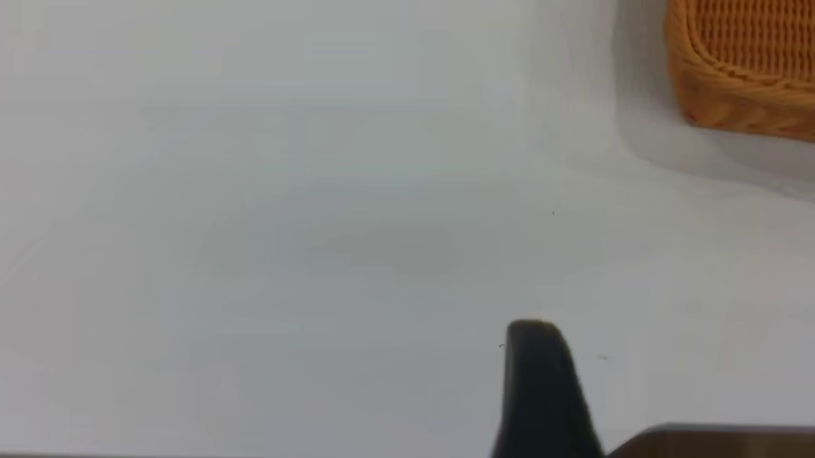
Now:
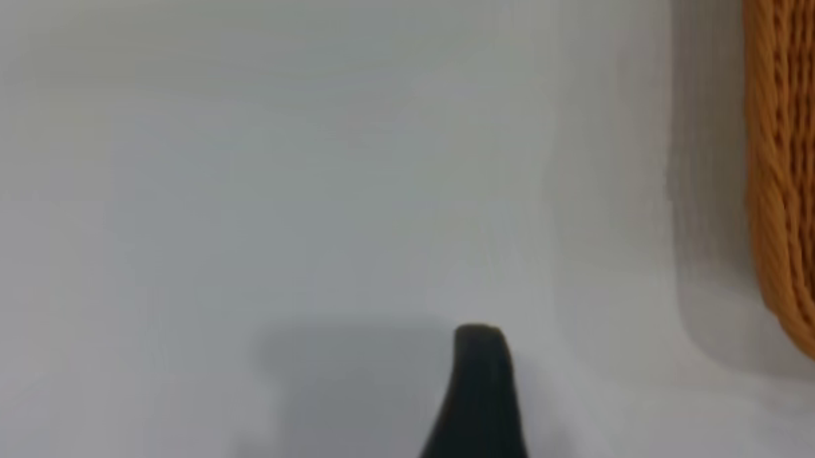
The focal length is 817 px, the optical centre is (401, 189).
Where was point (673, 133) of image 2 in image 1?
[617, 15]
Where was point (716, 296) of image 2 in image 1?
[645, 119]
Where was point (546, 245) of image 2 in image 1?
[520, 78]
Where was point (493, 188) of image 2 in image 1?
[482, 39]
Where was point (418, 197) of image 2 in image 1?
[425, 41]
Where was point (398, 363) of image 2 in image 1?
[401, 145]
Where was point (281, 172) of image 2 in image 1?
[324, 17]
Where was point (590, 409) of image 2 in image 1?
[547, 185]
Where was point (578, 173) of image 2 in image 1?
[546, 35]
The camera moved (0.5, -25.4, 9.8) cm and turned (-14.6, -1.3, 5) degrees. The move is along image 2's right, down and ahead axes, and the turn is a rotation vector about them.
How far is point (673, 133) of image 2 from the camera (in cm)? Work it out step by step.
Same point in image 1: (617, 15)
Lens distortion: small
Corrected for the turn = (617, 15) rotated by (14.6, 1.3, -5) degrees = (632, -244)
Disparity in y = -244 − 133 = -377 px
Pixels from centre = -244 − 189 = -433 px
Depth = (focal length × move down − pixels from centre × move ahead) ÷ disparity = (817 × (-25.4) − (-433) × 9.8) ÷ (-377) = (-20751.8 − (-4243.4)) ÷ (-377) = -16508.4 ÷ (-377) = 43.8 cm
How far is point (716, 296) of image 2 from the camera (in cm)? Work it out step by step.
Same point in image 1: (645, 119)
Lens distortion: small
Corrected for the turn = (645, 119) rotated by (14.6, 1.3, -5) degrees = (664, -125)
Disparity in y = -125 − 296 = -421 px
Pixels from centre = -125 − 189 = -314 px
Depth = (focal length × move down − pixels from centre × move ahead) ÷ disparity = (817 × (-25.4) − (-314) × 9.8) ÷ (-421) = (-20751.8 − (-3077.2)) ÷ (-421) = -17674.6 ÷ (-421) = 42.0 cm
